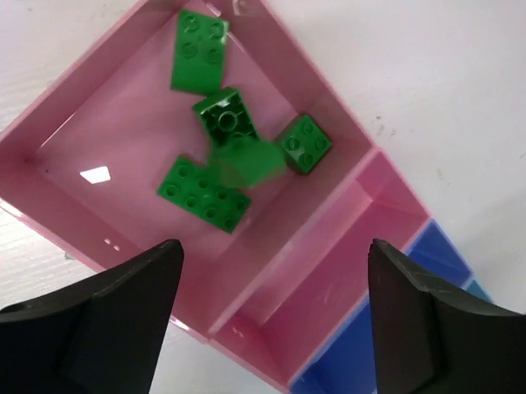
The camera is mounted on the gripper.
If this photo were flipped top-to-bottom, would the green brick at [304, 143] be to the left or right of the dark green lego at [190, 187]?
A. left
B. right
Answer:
B. right
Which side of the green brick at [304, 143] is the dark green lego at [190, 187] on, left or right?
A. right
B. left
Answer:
B. left
